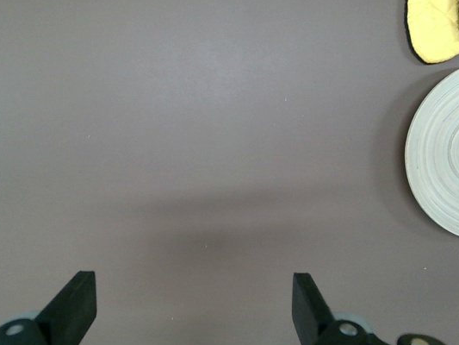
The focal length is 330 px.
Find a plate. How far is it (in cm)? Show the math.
Pixel: (449, 134)
Edges: (447, 77), (447, 229)
Span in the image = 229 - 77 = 152 px
Physical span ≈ 24.6 cm
Distance from the camera = focal length * physical span / span in the image = 330 * 24.6 / 152 = 53.4 cm
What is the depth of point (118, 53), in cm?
55.7
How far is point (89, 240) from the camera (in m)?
0.589
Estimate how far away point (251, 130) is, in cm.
56.2
